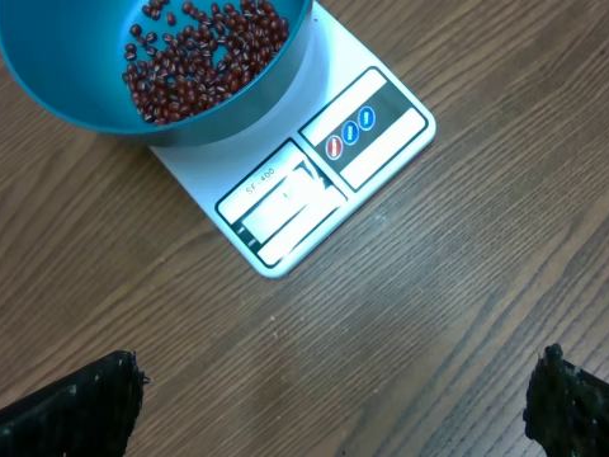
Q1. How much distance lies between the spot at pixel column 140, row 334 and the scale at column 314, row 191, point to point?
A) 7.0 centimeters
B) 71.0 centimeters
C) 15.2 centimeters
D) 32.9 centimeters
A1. C)

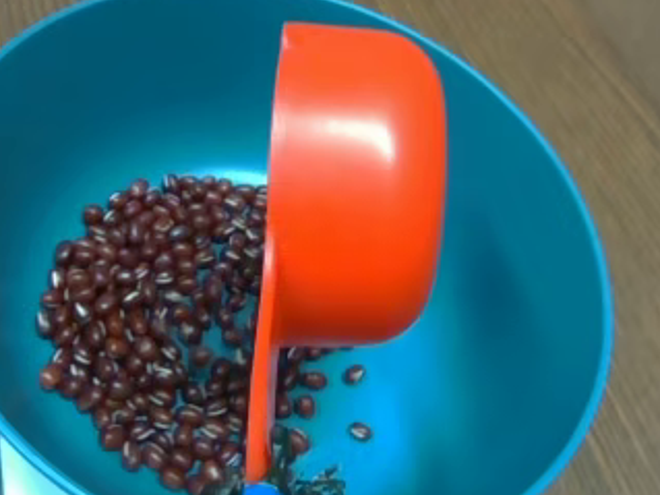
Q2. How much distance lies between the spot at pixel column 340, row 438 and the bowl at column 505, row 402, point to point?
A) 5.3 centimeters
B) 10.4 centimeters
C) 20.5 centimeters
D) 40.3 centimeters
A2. A)

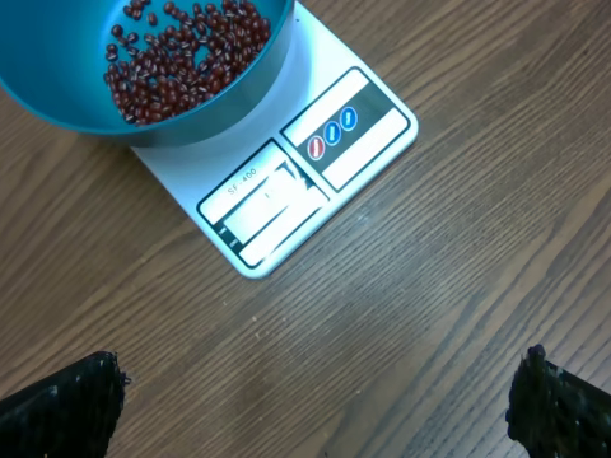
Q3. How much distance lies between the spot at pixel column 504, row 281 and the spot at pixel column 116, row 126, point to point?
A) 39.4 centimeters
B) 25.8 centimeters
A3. B)

